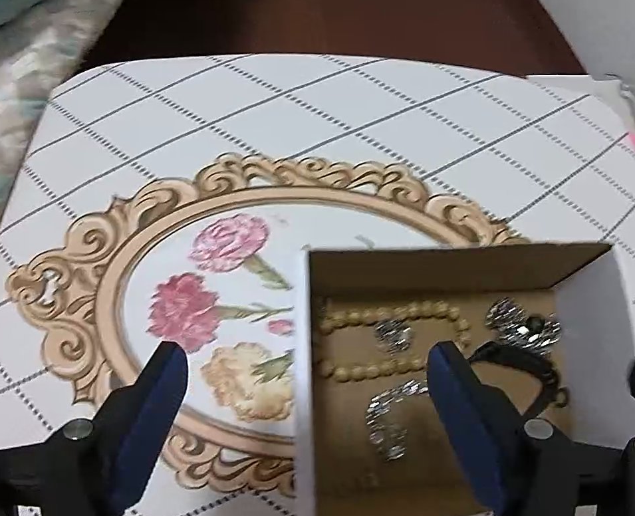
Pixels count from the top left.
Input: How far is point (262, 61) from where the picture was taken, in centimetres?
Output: About 30.9 centimetres
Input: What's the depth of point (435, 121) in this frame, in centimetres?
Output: About 29.5 centimetres
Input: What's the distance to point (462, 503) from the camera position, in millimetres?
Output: About 153 millimetres
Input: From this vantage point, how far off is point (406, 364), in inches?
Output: About 8.6 inches
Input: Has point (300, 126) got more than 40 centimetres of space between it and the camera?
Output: No
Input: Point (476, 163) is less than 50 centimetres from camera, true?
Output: Yes
